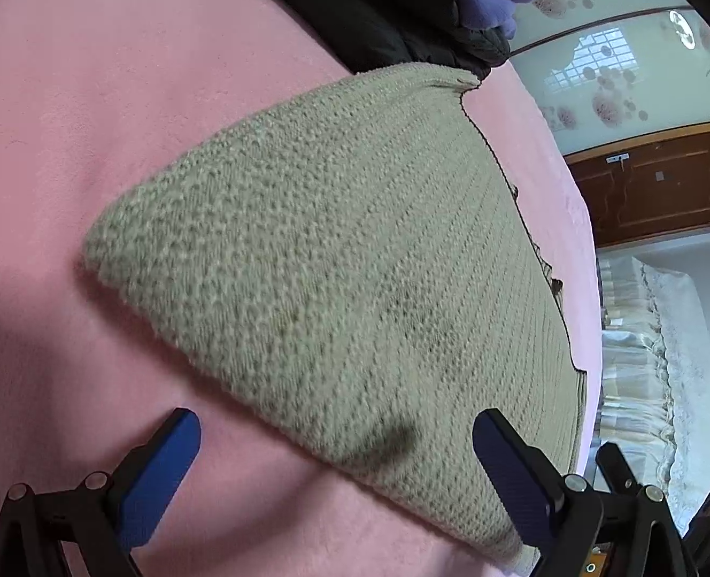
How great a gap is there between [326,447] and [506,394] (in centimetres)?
14.5

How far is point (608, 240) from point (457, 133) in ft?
9.745

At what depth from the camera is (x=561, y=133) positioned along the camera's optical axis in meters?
1.532

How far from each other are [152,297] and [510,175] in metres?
0.403

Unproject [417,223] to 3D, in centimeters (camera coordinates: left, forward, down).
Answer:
(-3.1, 15.8, -3.2)

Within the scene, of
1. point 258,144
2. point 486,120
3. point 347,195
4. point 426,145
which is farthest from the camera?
point 486,120

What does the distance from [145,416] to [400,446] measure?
96 mm

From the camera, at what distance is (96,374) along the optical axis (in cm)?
6.9

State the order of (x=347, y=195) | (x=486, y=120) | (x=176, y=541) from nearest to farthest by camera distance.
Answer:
(x=176, y=541) < (x=347, y=195) < (x=486, y=120)

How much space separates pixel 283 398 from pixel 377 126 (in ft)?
0.439

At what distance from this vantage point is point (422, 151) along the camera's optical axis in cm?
17.9

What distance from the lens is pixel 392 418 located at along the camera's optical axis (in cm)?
12.1

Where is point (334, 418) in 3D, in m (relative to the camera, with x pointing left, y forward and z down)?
(0.007, 0.106, 0.044)

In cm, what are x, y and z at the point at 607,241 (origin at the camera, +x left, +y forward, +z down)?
(-222.4, 224.6, -46.5)

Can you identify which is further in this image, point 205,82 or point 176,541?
point 205,82

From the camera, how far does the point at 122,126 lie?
85mm

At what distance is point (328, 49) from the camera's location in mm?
174

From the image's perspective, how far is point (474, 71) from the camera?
9.95 inches

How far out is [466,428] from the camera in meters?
0.153

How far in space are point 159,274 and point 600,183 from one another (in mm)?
2959

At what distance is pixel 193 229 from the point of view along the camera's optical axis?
8.3 centimetres

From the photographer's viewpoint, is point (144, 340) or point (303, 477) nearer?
point (144, 340)

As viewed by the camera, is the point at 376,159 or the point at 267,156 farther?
the point at 376,159
